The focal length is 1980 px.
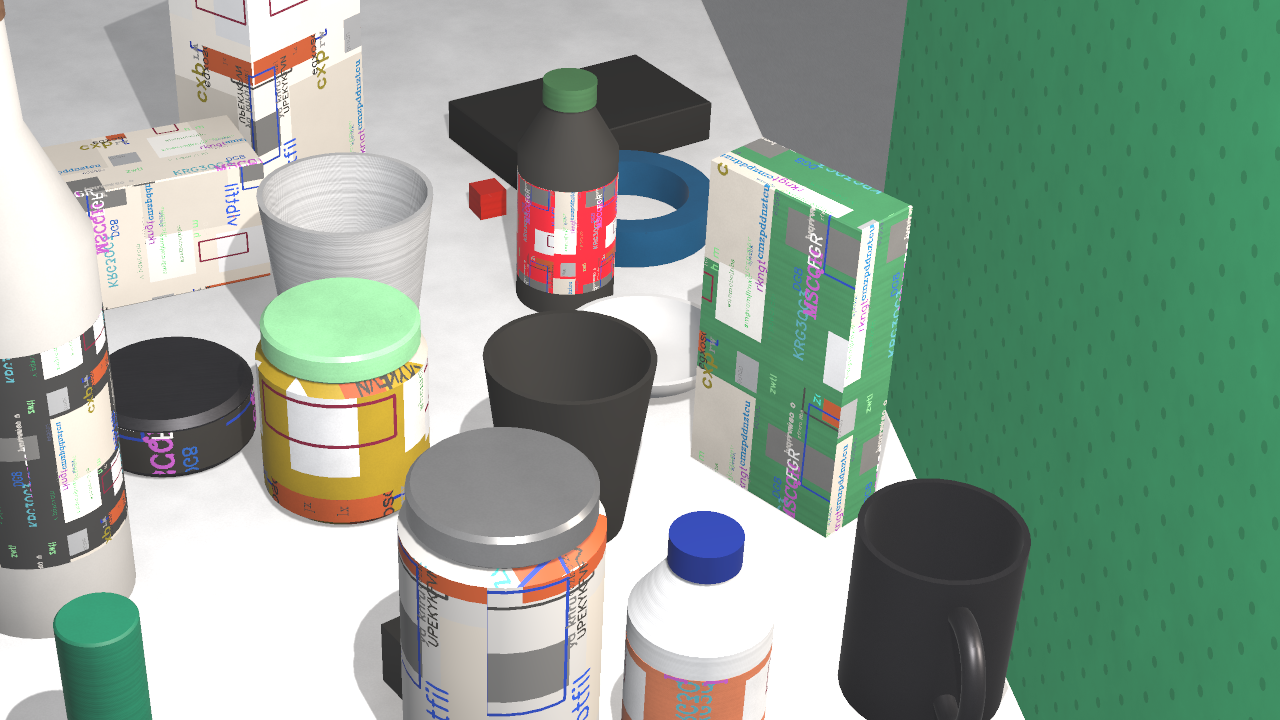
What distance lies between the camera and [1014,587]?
2.731 ft

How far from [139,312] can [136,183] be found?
0.077 meters

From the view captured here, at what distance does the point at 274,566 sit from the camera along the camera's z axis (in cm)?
94.2

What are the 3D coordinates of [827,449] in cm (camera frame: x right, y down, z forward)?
(9.0, 4.3, 95.2)

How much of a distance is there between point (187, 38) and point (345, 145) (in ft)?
0.409

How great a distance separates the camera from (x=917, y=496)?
0.878 metres

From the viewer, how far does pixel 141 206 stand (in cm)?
110.3

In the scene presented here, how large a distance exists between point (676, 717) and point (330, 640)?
0.621 feet

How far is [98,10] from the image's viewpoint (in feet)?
4.837

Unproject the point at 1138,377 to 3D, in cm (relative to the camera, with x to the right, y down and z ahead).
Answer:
(38.6, 1.4, 153.5)

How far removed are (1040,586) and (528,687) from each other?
1082 mm

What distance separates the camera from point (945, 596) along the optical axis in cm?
81.8

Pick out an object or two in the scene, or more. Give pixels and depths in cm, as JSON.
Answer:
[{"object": "cube", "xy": [487, 198], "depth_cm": 122.6}, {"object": "can", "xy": [181, 405], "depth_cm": 98.9}]

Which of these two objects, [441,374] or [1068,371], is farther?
[1068,371]

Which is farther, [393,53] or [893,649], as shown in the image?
[393,53]

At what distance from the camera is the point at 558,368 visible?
0.976m

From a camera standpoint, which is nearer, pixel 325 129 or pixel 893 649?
pixel 893 649

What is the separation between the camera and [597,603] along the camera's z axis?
0.782m
